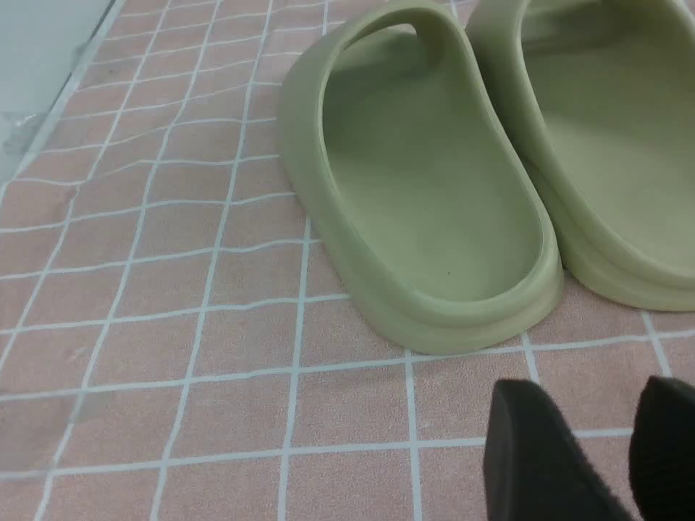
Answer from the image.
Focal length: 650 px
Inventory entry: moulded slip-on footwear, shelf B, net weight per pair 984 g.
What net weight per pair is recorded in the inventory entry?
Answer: 984 g
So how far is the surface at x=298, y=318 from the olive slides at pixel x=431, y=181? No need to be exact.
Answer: 9 cm
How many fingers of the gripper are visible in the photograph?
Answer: Two fingers
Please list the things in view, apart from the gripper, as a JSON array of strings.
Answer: ["pair of olive-green slip-on shoes", "pinkish surface with a pale grid pattern", "grey area at the upper left"]
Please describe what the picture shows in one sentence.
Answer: The picture shows a pair of olive-green slip-on shoes resting on a pinkish surface with a pale grid pattern, with two black gripper fingers at the lower right.
